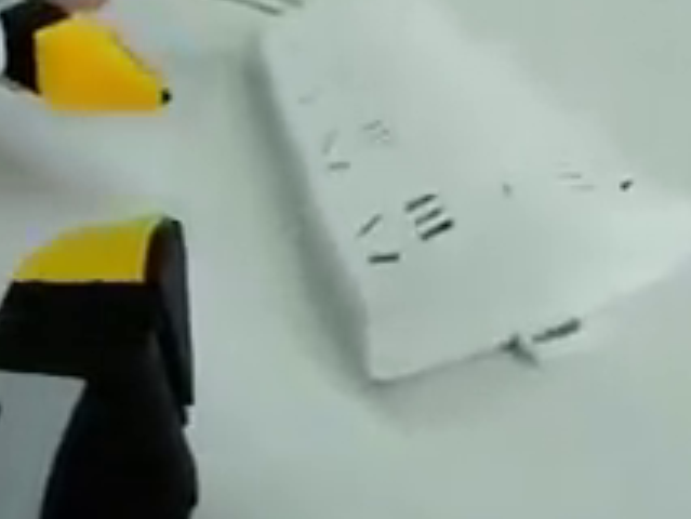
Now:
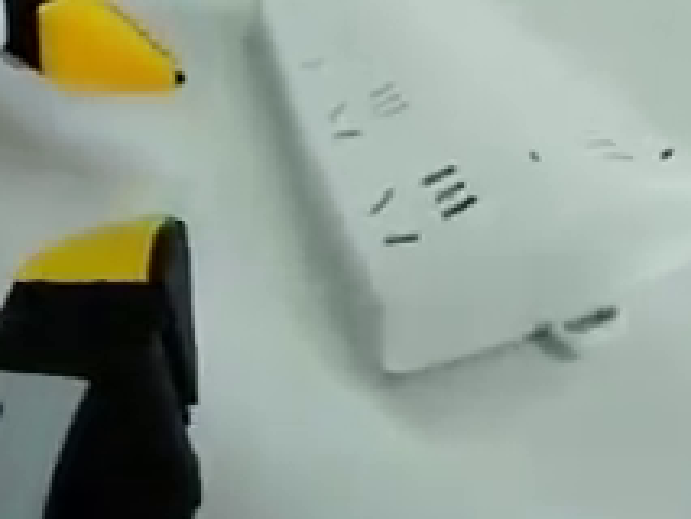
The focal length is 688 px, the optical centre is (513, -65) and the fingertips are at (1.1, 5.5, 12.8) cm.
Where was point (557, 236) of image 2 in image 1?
[528, 257]
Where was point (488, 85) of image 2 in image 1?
[469, 121]
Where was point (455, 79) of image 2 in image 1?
[441, 112]
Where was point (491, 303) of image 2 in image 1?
[466, 316]
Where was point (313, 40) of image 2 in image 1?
[308, 77]
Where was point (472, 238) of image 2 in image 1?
[448, 257]
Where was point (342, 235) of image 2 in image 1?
[335, 259]
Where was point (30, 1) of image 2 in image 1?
[27, 28]
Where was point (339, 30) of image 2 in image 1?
[333, 67]
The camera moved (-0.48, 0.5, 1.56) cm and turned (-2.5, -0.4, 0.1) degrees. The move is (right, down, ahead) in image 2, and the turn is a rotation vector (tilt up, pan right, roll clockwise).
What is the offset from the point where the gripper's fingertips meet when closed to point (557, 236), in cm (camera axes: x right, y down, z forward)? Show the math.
Same point in image 1: (528, 257)
Lens distortion: too large to triangulate
Depth by eye: about 14.3 cm
Right of the camera: about 1.0 cm
Down from the camera: about 6.7 cm
From the fingertips = (right, down, depth) - fingertips = (1.0, 6.7, 14.3) - (1.1, 5.5, 12.8) = (-0.1, 1.2, 1.5) cm
Is that point where the fingertips would close? no
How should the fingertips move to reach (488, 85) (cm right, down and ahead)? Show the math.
Same point in image 1: (469, 121)
Lens distortion: too large to triangulate
Depth by eye: about 20.1 cm
Right of the camera = (x - centre x) * depth / focal length = (488 - 513) * 20.1 / 688 = -0.7 cm
Down from the camera = (y - centre y) * depth / focal length = (85 - (-65)) * 20.1 / 688 = 4.4 cm
From the fingertips = (right, down, depth) - fingertips = (-0.7, 4.4, 20.1) - (1.1, 5.5, 12.8) = (-1.8, -1.1, 7.3) cm
Is that point where the fingertips would close? no
